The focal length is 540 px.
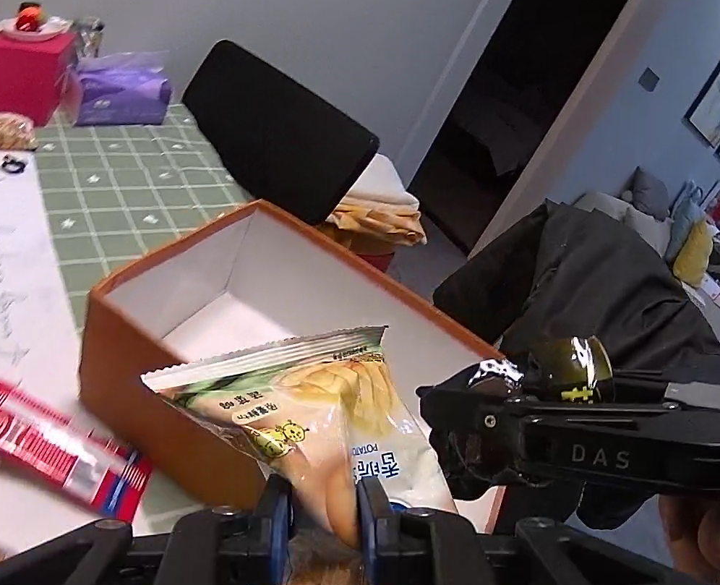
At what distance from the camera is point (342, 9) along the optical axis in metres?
1.13

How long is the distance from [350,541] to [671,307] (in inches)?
30.90

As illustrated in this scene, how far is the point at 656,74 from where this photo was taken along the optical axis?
6.949 ft

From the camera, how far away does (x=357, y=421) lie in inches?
6.11

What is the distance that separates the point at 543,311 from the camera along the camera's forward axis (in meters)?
0.76

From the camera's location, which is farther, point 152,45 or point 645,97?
point 645,97

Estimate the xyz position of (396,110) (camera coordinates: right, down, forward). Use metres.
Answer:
(0.106, -0.513, 1.454)

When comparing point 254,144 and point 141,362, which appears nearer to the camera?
point 141,362

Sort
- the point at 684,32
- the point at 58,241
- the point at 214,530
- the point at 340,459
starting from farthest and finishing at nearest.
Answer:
the point at 684,32, the point at 58,241, the point at 340,459, the point at 214,530

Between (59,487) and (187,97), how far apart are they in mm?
789

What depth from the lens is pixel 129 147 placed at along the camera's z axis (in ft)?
2.28

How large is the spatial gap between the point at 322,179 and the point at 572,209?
42.4 cm

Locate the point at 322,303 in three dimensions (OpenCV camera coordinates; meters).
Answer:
(-0.035, 0.010, 0.502)

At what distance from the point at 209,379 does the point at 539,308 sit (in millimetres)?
687

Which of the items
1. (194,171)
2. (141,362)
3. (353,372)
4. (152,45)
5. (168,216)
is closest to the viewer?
(353,372)

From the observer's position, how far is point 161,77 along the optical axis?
0.75m

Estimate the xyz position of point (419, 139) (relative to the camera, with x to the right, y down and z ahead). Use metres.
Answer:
(0.181, -0.462, 1.572)

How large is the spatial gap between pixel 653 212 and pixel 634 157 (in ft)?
1.56

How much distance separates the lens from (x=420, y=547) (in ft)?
0.31

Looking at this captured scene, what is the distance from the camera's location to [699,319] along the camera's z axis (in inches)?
28.70

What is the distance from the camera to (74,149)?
63.9 centimetres

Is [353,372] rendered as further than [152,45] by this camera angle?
No

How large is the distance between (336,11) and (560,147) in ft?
4.91
